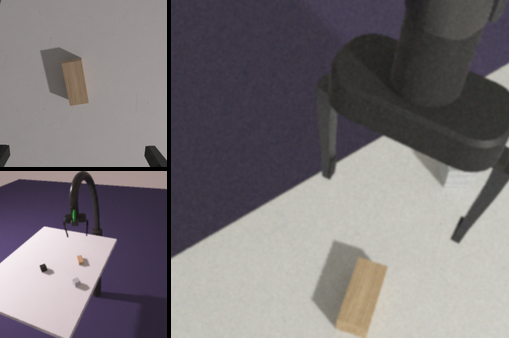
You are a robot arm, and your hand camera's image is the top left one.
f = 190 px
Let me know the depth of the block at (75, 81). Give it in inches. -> 12.3 in
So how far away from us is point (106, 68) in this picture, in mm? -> 332 mm
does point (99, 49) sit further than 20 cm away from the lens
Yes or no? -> yes
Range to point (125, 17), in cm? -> 30.7 cm
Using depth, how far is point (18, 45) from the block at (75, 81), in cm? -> 11.4 cm
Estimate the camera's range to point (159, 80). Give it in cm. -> 33.8 cm
